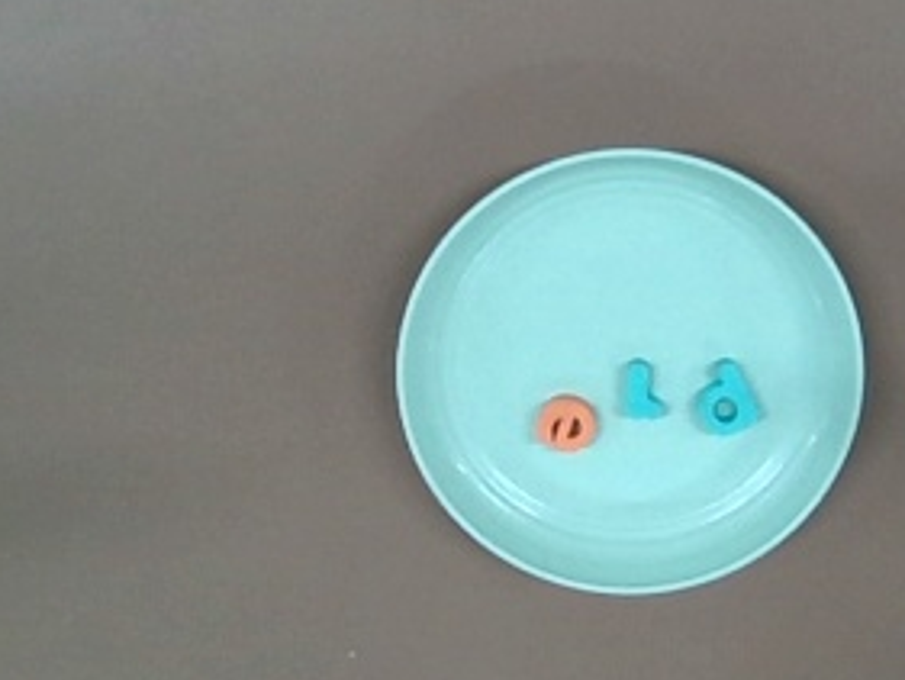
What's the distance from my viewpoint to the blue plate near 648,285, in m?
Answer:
Depth: 0.541 meters.
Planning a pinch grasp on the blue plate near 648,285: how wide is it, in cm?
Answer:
19.8 centimeters, roughly.
